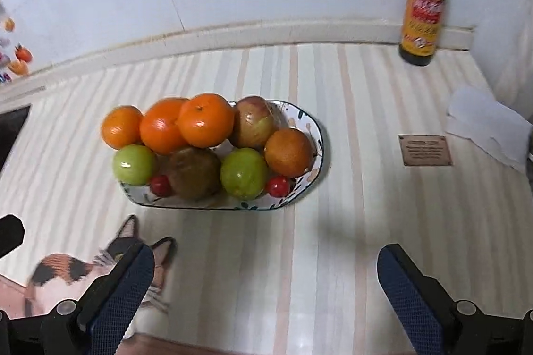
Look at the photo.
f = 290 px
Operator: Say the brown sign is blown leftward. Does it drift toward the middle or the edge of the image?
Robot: the middle
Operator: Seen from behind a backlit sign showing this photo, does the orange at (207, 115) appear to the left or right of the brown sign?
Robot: right
